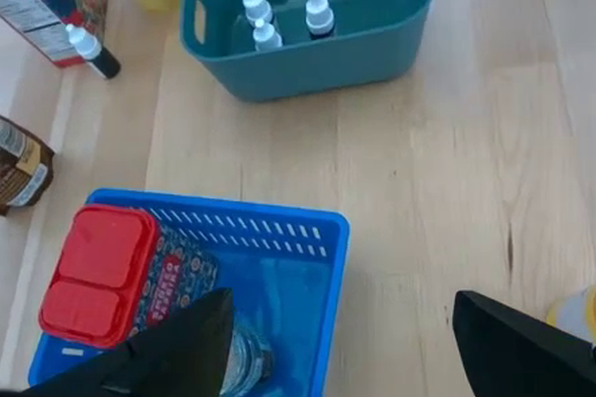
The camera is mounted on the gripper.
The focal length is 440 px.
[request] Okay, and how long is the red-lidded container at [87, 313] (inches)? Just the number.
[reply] 2.5
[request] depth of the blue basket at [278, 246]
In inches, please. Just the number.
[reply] 10.1
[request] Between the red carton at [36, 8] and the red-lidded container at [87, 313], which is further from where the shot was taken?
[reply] red carton
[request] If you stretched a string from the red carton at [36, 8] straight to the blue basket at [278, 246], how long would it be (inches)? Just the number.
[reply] 9.9
